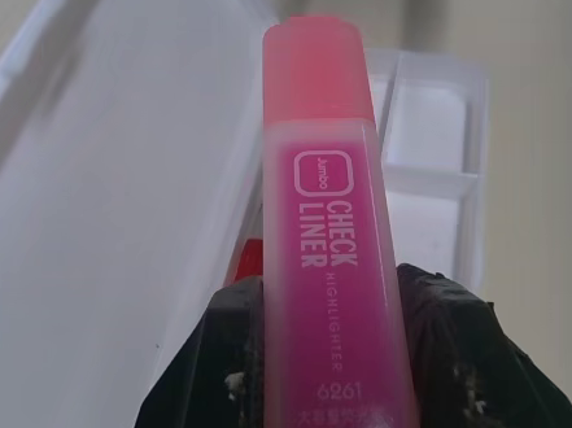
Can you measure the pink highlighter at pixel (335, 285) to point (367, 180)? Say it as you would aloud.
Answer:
twenty-four millimetres
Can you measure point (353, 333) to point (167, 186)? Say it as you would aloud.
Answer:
ninety-nine millimetres
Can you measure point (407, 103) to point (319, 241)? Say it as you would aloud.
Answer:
one hundred fifty-three millimetres
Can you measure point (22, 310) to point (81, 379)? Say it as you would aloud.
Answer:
twenty-six millimetres
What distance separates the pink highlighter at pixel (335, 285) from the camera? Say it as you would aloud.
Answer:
ninety-one millimetres
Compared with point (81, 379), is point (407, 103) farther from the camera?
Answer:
yes
